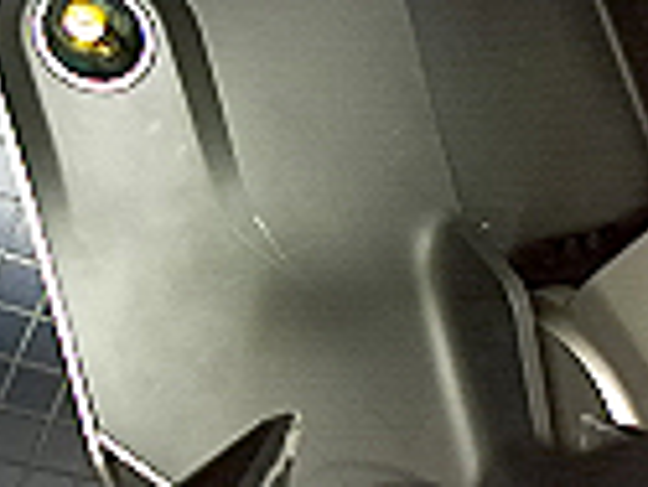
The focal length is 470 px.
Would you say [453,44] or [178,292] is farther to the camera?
[453,44]

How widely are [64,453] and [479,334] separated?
486 millimetres

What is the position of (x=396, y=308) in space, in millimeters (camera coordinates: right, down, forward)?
(42, 37, 265)

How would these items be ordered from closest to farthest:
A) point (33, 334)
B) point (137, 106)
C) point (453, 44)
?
point (137, 106) < point (453, 44) < point (33, 334)

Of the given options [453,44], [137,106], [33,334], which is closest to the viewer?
[137,106]

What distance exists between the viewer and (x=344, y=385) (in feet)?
0.85

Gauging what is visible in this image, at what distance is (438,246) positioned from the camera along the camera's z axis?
0.27 m

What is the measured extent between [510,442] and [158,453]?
19.0 cm

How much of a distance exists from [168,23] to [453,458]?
0.29m

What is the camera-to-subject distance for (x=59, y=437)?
516 millimetres

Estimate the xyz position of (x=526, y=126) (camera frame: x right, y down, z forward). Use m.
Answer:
(0.144, -0.083, 0.322)

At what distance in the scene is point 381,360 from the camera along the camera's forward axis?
26.2 cm

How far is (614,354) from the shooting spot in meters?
0.20

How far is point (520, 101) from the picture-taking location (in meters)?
0.33

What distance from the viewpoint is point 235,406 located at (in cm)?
24.8

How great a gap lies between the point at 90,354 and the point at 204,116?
0.440ft

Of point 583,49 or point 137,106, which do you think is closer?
point 137,106

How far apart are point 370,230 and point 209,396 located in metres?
0.12

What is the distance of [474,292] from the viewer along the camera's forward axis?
25.1 centimetres

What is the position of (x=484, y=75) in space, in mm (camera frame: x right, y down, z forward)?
(114, -120, 323)

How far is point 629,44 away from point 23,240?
577 millimetres

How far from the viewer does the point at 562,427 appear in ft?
0.78

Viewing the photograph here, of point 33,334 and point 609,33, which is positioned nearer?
point 609,33
